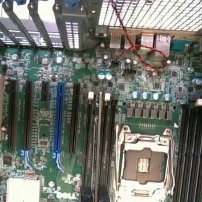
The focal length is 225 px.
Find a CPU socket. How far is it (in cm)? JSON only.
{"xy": [142, 163], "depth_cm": 29.7}
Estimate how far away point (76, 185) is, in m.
0.303
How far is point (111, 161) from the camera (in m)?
0.294
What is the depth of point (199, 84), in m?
0.289
